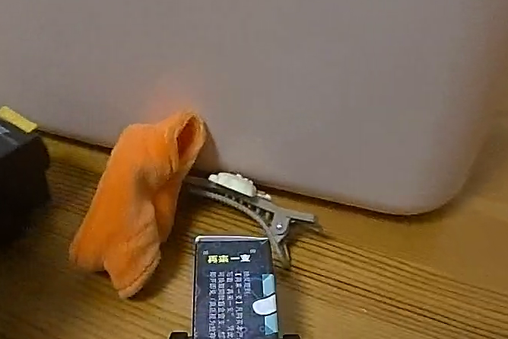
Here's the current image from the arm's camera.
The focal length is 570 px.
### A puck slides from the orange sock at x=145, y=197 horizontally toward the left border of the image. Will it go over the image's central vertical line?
No.

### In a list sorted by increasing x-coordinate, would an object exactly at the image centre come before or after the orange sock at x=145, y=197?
After.

